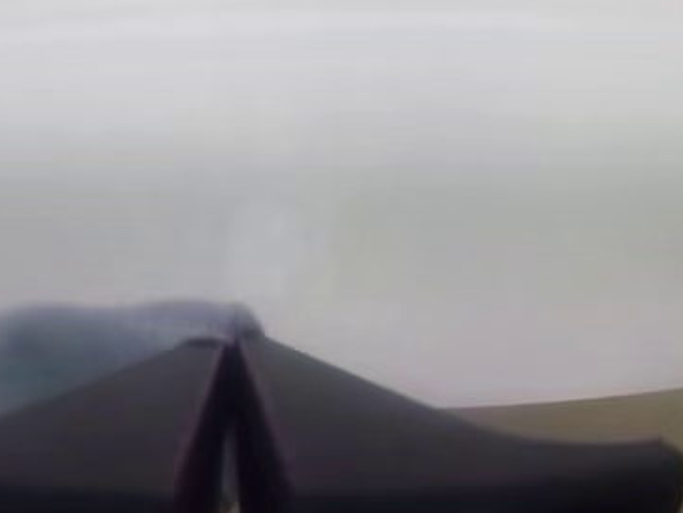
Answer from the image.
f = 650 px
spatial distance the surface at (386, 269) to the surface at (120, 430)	48.8 centimetres
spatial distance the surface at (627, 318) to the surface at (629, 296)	3.7 centimetres
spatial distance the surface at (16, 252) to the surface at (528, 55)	45.0 centimetres
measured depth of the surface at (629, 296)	57.9 centimetres
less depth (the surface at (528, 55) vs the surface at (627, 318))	the surface at (528, 55)
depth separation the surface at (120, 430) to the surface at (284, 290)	50.1 centimetres
